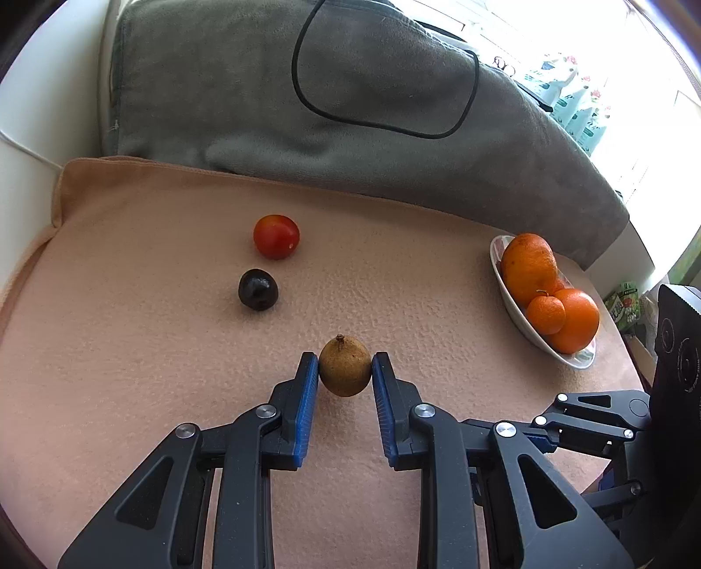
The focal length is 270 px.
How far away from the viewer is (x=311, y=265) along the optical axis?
0.192m

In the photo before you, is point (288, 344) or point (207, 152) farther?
point (207, 152)

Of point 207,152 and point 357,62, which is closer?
point 357,62

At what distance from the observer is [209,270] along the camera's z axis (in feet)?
0.529

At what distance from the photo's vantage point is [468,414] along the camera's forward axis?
149 millimetres

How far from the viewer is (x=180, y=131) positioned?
18.4 cm

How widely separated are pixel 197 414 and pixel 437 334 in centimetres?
16.1

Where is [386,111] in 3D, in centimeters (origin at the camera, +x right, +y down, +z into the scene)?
(3.5, -15.2, 19.0)

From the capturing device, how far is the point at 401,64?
0.508 ft

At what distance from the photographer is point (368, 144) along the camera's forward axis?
0.691ft

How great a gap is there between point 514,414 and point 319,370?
15.3 centimetres

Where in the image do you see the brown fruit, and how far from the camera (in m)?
(345, 366), 0.116 m

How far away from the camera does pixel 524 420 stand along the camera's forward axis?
0.507 ft

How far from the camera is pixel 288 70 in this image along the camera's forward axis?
0.153 meters

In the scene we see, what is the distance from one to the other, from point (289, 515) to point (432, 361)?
12.8 centimetres

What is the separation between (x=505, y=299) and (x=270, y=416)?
0.218m

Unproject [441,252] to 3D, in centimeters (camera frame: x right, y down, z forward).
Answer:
(9.6, -3.8, 25.5)

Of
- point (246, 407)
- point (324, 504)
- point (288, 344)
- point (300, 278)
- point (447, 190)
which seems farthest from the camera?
point (447, 190)
